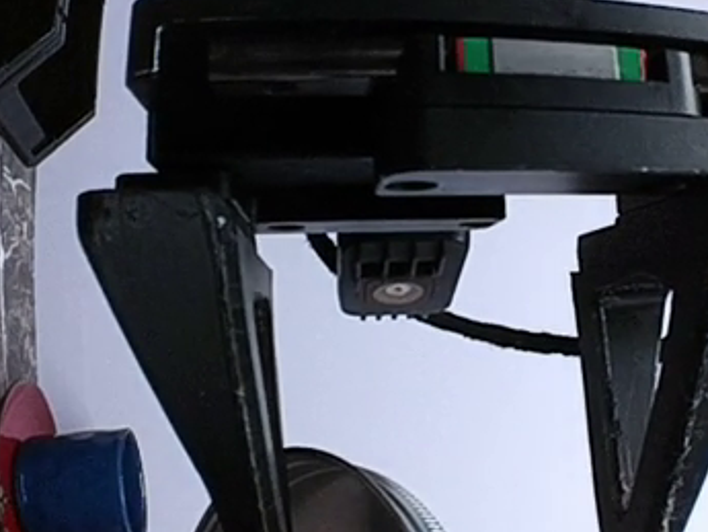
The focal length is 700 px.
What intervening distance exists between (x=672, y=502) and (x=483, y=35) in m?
0.084

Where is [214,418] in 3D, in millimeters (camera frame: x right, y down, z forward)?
(-21, 22, 102)

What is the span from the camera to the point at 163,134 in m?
0.103

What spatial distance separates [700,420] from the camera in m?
0.106

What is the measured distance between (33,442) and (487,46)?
0.483 m

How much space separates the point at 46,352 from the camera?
59.3 centimetres

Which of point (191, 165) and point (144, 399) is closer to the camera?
point (191, 165)

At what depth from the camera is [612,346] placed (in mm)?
138

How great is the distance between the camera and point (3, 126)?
0.433m

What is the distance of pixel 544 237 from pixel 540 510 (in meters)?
0.275

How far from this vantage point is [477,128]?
9.1 centimetres

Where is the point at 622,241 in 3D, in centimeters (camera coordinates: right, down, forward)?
(5.4, -0.5, 13.5)

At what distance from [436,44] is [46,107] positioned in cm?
49.5

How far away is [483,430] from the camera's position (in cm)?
64.9

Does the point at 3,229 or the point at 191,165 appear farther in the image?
the point at 3,229

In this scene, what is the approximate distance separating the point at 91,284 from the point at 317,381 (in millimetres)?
225

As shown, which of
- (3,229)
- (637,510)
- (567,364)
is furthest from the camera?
(567,364)

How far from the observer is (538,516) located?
639mm

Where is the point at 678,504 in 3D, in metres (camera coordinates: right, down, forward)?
(0.056, 0.042, 0.109)

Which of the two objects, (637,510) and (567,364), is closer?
(637,510)

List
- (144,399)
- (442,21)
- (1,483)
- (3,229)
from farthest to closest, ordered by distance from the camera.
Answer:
1. (144,399)
2. (3,229)
3. (1,483)
4. (442,21)

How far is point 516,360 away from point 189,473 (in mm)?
326

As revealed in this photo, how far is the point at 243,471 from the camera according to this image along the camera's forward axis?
0.103 m
